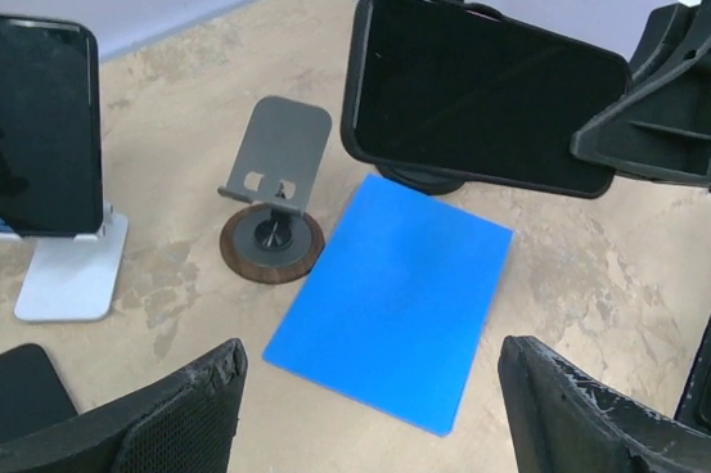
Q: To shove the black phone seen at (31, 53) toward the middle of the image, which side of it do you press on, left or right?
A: left
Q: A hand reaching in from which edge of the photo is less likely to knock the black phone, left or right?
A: right
